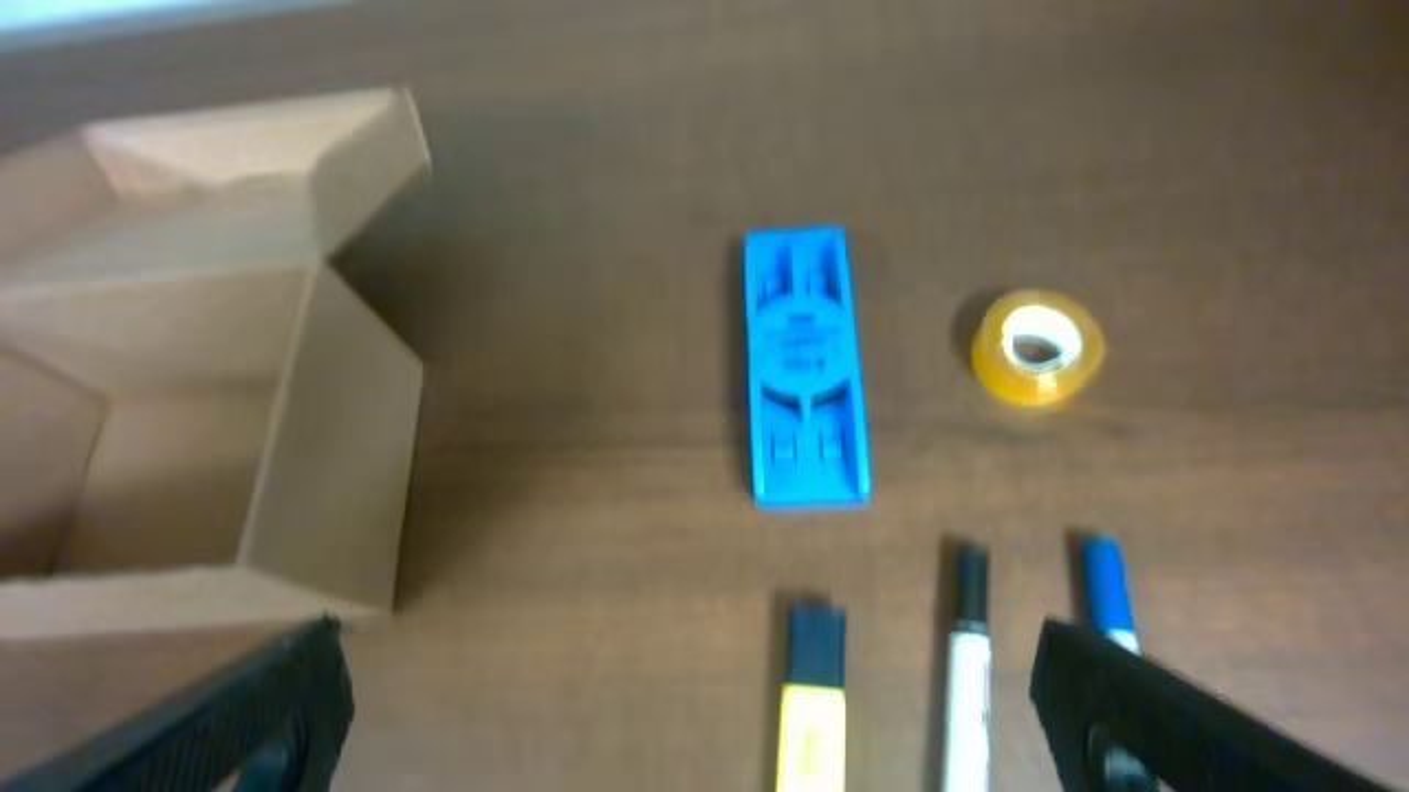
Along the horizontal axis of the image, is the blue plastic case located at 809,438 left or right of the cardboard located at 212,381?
Right.

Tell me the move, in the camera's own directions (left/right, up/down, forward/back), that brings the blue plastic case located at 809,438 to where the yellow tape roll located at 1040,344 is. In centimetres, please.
11.6 cm to the right, 4.6 cm up and 1.3 cm forward.

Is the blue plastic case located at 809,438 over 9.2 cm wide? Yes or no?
No.

